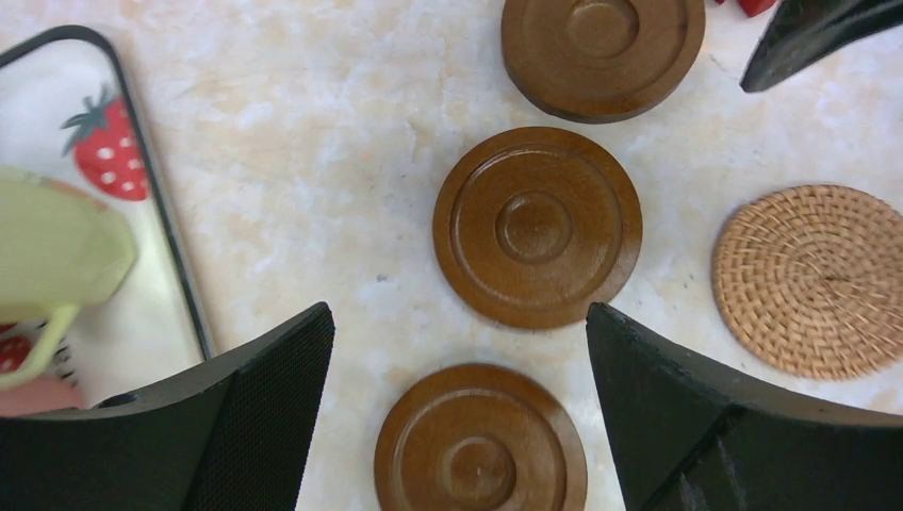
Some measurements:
[request] How far must the arm move sideways so the gripper is aligned with the handle at pixel (38, 357) in millimeters? Number only. Count right as positive.
[reply] -199
[request] My fingers vs the tray at pixel (136, 338): how far apart, left to right in millimeters? Number only. Use signs: + is right.
[reply] -196
[request] Tell me if the yellow-green cup at pixel (67, 244) is further right than the fingers. Write 1 for yes and 0 for no.
[reply] 0
[request] In the direction the fingers point, how far is the yellow-green cup at pixel (67, 244) ahead of the jaws in millimeters? Number only.
[reply] 75
[request] How far does the arm still need to advance before the fingertips are even with the tray at pixel (136, 338) in millimeters? Number only.
[reply] 58
